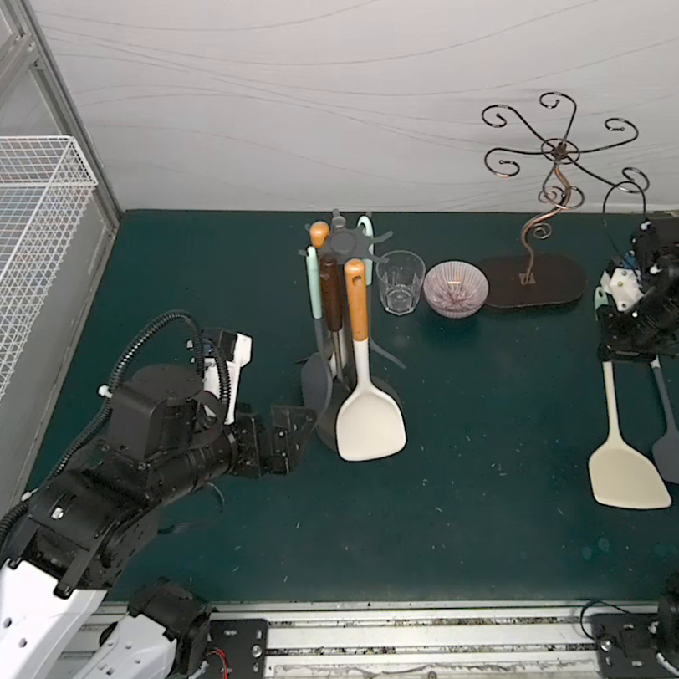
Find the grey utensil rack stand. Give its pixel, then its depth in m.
(347, 244), 0.648 m
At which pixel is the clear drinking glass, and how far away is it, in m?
(399, 272), 1.085 m
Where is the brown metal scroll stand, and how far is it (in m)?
(528, 279), 1.111 m
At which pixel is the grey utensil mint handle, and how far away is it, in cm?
(316, 367), 88.5 cm
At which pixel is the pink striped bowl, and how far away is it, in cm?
(456, 288), 110.1 cm
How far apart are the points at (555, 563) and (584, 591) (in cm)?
4.8
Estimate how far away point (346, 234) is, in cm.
66.0
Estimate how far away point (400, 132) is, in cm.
112.8
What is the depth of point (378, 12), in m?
0.949
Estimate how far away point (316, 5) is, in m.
0.946
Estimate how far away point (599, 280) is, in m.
0.884
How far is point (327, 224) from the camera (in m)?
0.660
